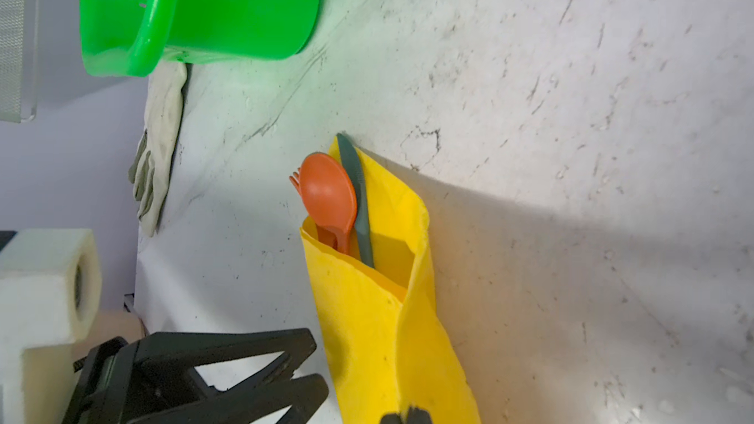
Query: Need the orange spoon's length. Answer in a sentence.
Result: The actual length of the orange spoon is close to 1.8 inches.
